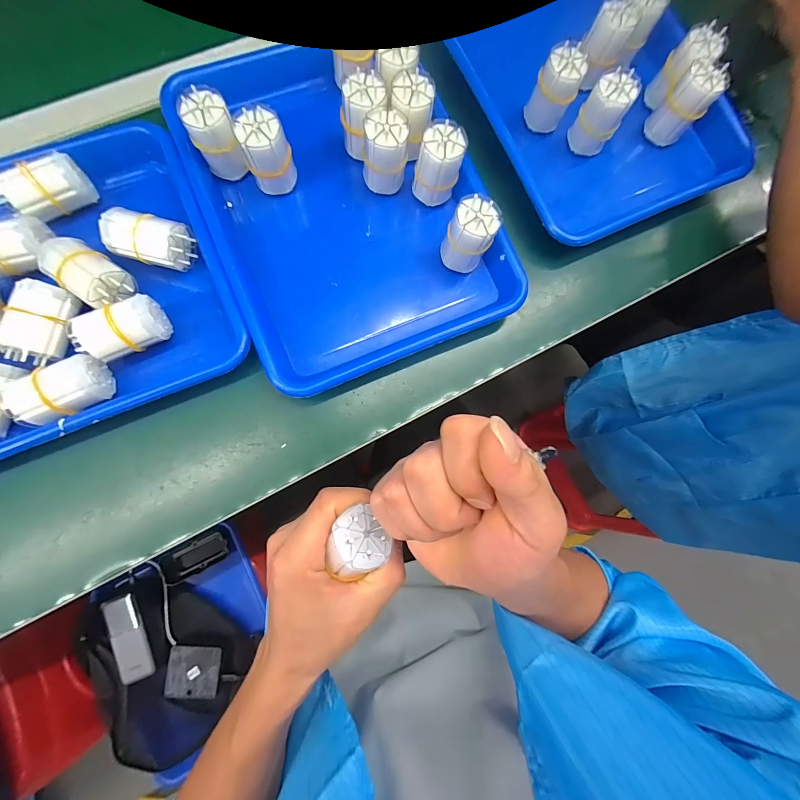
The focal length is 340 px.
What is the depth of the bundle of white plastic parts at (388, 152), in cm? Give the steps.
Edges: (387, 109), (385, 195)
True size ≈ 7.8 cm
Size in pixels = √((387 - 385)² + (195 - 109)²) = 86 px
Distance from the camera = focal length · true size / size in pixels = 340 · 7.8 / 86 = 30.8 cm
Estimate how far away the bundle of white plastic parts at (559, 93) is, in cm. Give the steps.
Edges: (575, 43), (537, 133)
True size ≈ 9.6 cm
Size in pixels = √((575 - 537)² + (133 - 43)²) = 98 px
Distance from the camera = focal length · true size / size in pixels = 340 · 9.6 / 98 = 33.3 cm
